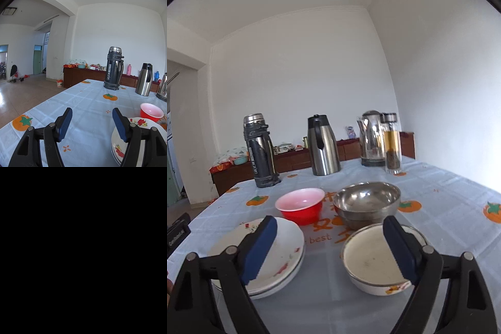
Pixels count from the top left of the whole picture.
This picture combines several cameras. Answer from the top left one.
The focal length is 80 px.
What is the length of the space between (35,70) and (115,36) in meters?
5.606

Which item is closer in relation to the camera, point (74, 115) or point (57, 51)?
point (74, 115)

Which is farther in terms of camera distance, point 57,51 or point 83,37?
point 57,51

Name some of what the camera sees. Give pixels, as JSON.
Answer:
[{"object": "red bowl", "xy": [150, 113]}]

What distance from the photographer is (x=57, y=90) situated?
2.694 meters

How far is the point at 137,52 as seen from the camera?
1986 mm

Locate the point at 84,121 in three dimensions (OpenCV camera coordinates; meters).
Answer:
(0.000, 0.123, 0.234)

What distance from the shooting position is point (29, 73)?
4.619 m

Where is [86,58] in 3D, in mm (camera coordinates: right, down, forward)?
(98, -907, 2819)

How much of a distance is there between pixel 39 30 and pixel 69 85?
514.7cm

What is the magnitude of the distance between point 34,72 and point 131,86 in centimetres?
605.6

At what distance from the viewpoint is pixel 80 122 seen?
0.230 meters

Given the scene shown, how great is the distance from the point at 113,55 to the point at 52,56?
3627mm

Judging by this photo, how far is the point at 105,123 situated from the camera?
0.225 meters

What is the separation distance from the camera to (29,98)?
192.7 centimetres

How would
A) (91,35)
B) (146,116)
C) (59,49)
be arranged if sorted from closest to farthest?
(146,116)
(91,35)
(59,49)

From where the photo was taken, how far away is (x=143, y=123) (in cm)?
16.2

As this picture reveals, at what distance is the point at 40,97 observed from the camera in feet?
6.751
